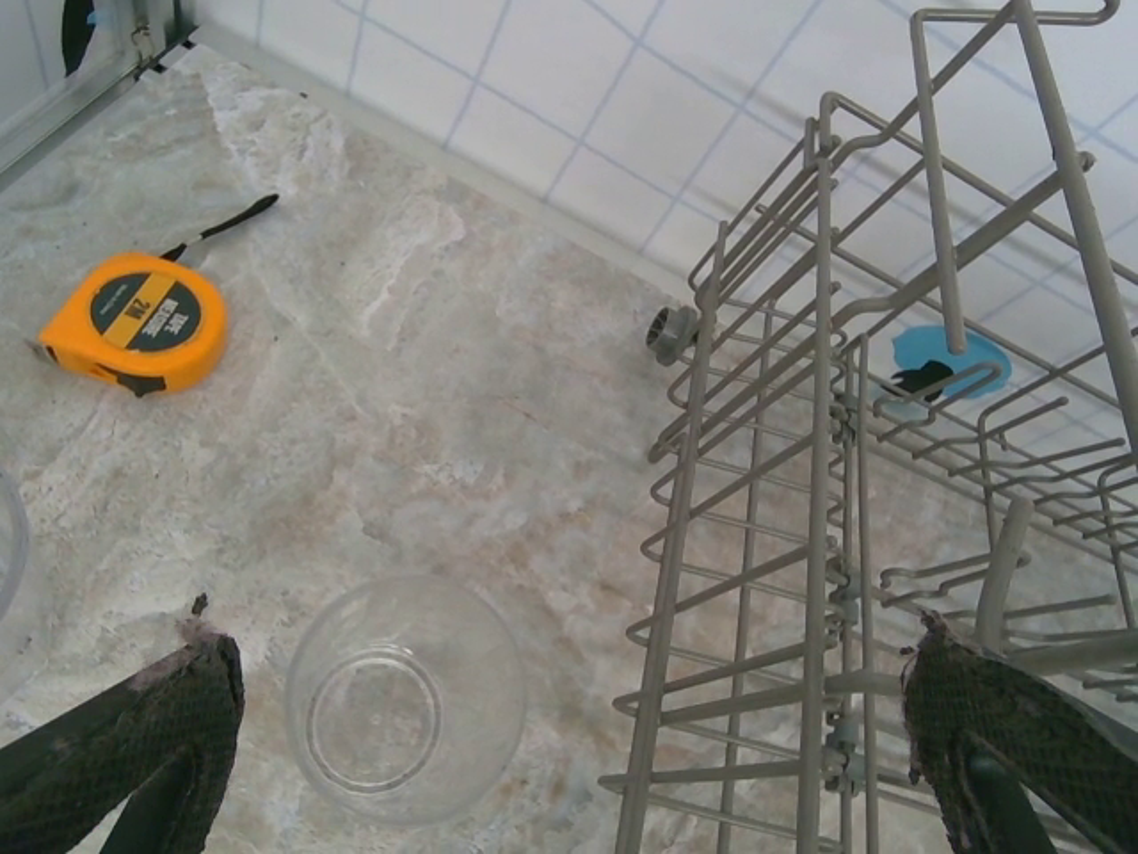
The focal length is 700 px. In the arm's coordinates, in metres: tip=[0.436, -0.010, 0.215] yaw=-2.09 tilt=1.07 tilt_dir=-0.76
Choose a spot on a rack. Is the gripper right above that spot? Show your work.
Rack: pixel (792, 588)
Where the gripper would land: (352, 778)
Offset right in the picture ≈ 0.215 m
Offset up in the picture ≈ 0.098 m
Picture right, in the arm's axes = (cos(yaw), sin(yaw)) = (cos(-2.09), sin(-2.09)) = (-0.496, -0.868)
Picture up, in the arm's axes = (-sin(yaw), cos(yaw)) = (0.868, -0.496)
Move = offset right × picture right + offset up × picture up = 0.215 × (-0.496, -0.868) + 0.098 × (0.868, -0.496) = (-0.022, -0.235) m
Target = tip + move = (0.436, -0.010) + (-0.022, -0.235) = (0.414, -0.245) m
Distance to move = √((-0.022)² + (-0.235)²) = 0.236 m
Lined up (within 0.02 m)? 0.236 ≥ 0.02, so no
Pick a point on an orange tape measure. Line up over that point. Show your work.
Orange tape measure: pixel (139, 328)
Where the gripper would land: (352, 778)
Offset right in the picture ≈ -0.115 m
Offset up in the picture ≈ 0.163 m
Picture right, in the arm's axes = (cos(yaw), sin(yaw)) = (cos(-2.09), sin(-2.09)) = (-0.496, -0.868)
Picture up, in the arm's axes = (-sin(yaw), cos(yaw)) = (0.868, -0.496)
Move = offset right × picture right + offset up × picture up = -0.115 × (-0.496, -0.868) + 0.163 × (0.868, -0.496) = (0.199, 0.019) m
Target = tip + move = (0.436, -0.010) + (0.199, 0.019) = (0.635, 0.009) m
Distance to move = √(0.199² + 0.019²) = 0.200 m
Lined up to begin with (within 0.02 m)? 0.200 ≥ 0.02, so no
